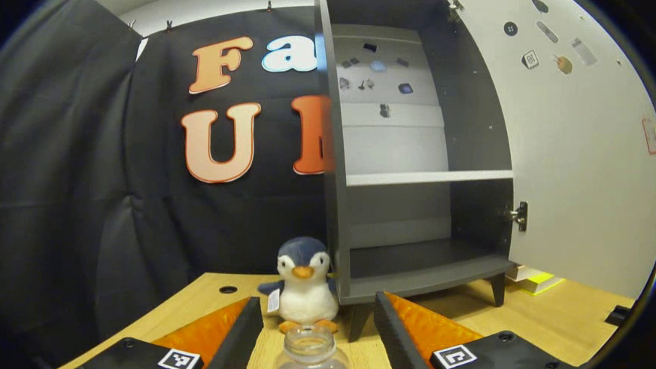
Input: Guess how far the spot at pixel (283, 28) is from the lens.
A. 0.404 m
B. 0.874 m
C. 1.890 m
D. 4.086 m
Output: B.
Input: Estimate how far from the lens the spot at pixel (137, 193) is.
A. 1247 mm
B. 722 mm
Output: B.
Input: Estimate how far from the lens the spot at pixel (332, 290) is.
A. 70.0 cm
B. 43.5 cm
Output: B.
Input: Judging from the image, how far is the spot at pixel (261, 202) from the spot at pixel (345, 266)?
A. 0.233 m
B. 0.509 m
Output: B.
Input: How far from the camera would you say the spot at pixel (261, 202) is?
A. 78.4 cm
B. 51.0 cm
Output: A.
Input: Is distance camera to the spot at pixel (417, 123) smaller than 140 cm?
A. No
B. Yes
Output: B.
